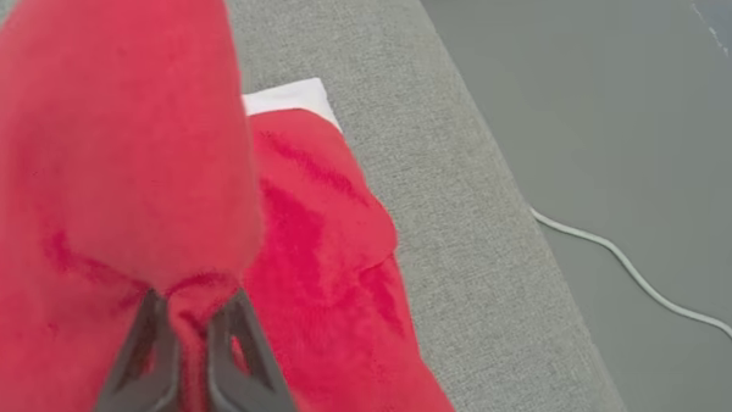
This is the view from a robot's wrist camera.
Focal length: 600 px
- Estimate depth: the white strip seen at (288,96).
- 270 mm
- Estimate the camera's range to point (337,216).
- 244 mm
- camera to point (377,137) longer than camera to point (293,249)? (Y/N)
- Y
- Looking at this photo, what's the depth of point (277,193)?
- 238 mm
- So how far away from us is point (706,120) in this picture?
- 927 mm
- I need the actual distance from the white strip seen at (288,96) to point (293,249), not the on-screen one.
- 73 mm
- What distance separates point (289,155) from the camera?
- 247 mm
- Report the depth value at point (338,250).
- 243 mm
